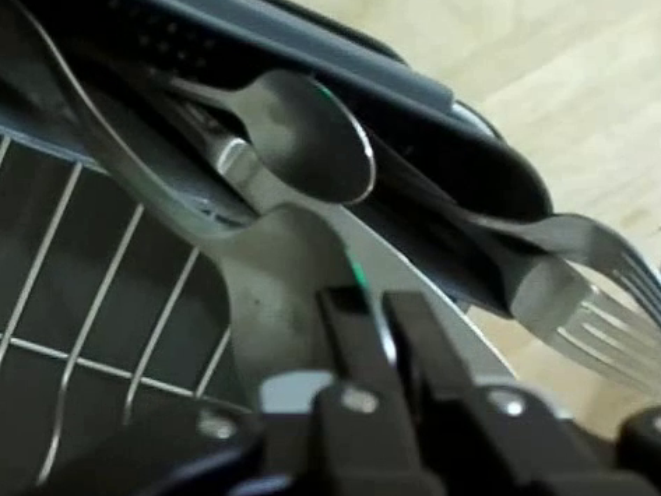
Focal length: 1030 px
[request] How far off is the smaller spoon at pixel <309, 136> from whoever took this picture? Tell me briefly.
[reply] 29.0 cm from the camera.
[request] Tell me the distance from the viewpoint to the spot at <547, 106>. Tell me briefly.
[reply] That's 51.2 cm.
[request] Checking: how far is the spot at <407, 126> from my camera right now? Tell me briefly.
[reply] Its depth is about 33.7 cm.
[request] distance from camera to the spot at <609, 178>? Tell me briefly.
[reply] 54.0 cm from the camera.
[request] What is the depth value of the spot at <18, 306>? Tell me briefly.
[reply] Roughly 41.4 cm.
